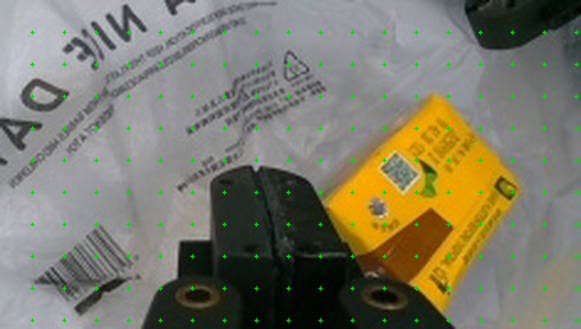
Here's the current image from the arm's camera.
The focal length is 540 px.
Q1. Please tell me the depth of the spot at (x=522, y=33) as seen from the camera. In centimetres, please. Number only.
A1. 19.2

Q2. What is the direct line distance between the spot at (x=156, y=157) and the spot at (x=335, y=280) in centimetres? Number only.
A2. 15.4

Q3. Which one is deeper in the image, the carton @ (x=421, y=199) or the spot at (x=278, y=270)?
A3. carton @ (x=421, y=199)

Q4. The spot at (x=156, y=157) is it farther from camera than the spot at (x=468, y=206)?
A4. yes

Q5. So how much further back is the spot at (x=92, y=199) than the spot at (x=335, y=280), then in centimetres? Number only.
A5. 11.9

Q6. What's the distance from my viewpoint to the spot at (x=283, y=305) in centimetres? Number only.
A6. 8.4

